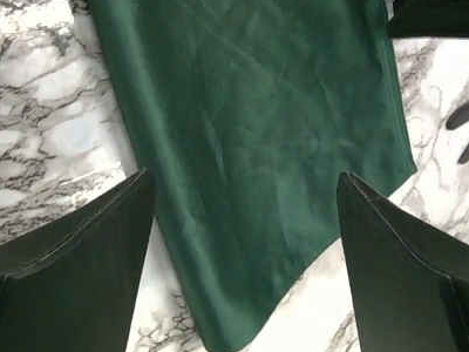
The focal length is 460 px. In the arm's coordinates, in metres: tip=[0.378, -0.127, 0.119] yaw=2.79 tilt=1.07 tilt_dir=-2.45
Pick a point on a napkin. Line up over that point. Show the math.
Napkin: at (250, 61)
Going straight down, the gripper lands at: (113, 161)
Offset right in the image ≈ 0.084 m
Offset up in the image ≈ 0.054 m
Image right, in the arm's axes = (cos(yaw), sin(yaw)) = (cos(2.79), sin(2.79)) = (-0.939, 0.344)
Image up, in the arm's axes = (-sin(yaw), cos(yaw)) = (-0.344, -0.939)
Move = offset right × image right + offset up × image up = 0.084 × (-0.939, 0.344) + 0.054 × (-0.344, -0.939) = (-0.097, -0.022) m
New position = tip + move = (0.378, -0.127) + (-0.097, -0.022) = (0.281, -0.149) m
Length of the move = √((-0.097)² + (-0.022)²) = 0.099 m
Lined up before moving (within 0.02 m)? 0.099 ≥ 0.02, so no
